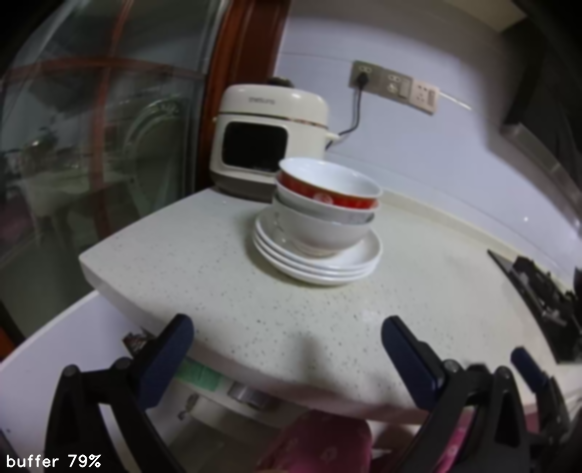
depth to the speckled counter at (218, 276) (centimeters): 21.9
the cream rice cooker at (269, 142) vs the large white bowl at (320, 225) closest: large white bowl
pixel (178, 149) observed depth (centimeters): 55.0
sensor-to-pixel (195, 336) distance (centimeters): 15.5
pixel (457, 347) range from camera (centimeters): 18.3
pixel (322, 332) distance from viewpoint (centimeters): 18.4
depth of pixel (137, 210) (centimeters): 49.5
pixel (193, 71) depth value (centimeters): 40.5
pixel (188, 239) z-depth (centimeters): 26.3
